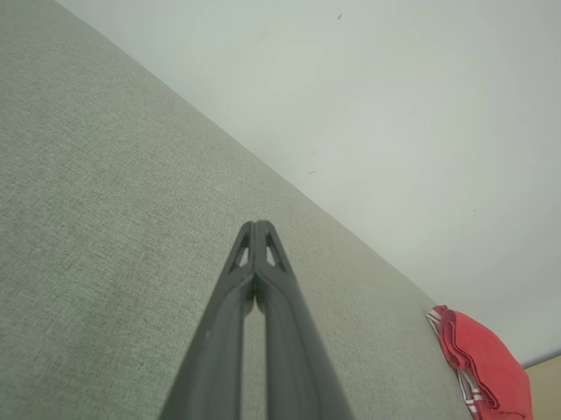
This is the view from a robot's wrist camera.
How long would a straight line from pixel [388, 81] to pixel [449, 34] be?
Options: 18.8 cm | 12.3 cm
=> 12.3 cm
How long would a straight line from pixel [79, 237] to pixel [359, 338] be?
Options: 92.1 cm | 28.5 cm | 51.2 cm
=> 28.5 cm
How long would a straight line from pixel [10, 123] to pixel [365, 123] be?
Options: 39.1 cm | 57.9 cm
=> 57.9 cm
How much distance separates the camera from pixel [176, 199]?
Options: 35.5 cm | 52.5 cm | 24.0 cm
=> 24.0 cm
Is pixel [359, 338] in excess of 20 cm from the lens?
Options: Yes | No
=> Yes
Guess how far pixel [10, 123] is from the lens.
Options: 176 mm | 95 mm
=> 176 mm
